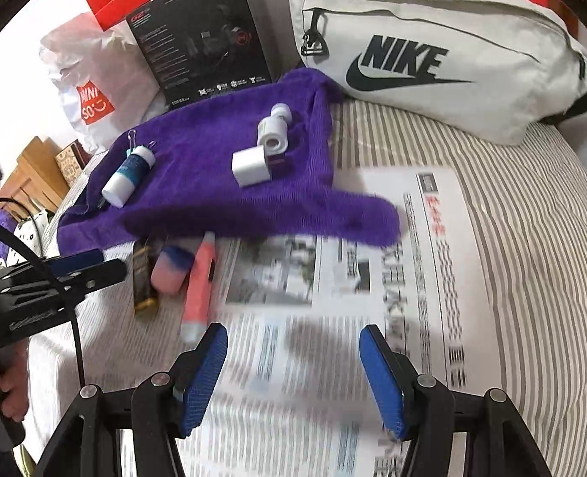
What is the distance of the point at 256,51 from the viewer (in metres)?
0.331

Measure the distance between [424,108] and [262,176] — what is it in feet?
0.645

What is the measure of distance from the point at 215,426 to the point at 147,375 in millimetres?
65

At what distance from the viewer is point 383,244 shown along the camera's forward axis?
0.166 m

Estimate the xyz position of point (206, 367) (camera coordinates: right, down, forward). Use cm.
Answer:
(-3.2, 4.6, 8.2)

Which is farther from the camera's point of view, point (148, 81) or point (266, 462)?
point (148, 81)

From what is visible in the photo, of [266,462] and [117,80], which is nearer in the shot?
[266,462]

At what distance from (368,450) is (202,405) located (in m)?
0.091

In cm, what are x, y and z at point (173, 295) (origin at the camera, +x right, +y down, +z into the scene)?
(-9.3, 4.3, 18.3)

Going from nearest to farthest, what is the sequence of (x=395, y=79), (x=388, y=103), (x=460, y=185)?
(x=460, y=185) → (x=395, y=79) → (x=388, y=103)

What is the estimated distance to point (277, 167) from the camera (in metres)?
0.219

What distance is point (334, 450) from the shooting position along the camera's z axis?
10.0cm

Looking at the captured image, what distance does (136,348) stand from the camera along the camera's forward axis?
0.523 ft

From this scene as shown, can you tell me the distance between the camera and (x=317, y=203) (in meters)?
0.161

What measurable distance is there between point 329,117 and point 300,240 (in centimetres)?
13.6

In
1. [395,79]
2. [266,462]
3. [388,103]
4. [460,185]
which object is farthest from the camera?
[388,103]

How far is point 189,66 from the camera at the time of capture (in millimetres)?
351

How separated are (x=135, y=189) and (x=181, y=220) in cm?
14.8

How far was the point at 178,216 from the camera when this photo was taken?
0.621 ft

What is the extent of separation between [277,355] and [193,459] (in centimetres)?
9.0

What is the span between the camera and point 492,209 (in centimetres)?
16.7

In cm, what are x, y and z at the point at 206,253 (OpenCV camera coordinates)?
(-6.5, 1.0, 18.5)

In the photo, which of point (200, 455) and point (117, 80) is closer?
point (200, 455)
